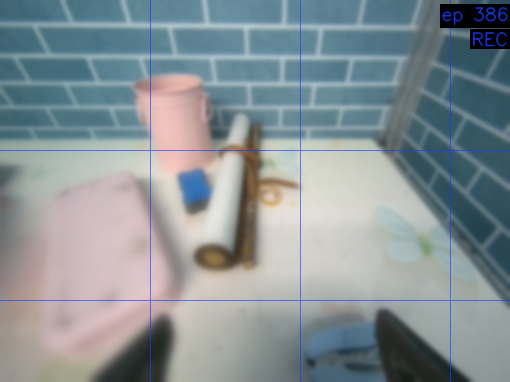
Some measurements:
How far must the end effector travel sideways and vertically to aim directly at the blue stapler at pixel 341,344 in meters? 0.053 m right and 0.073 m down
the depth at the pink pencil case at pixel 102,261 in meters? 0.192 m
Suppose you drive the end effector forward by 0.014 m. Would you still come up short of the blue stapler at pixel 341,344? yes
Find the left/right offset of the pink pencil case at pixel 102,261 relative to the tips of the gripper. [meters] 0.148 m left
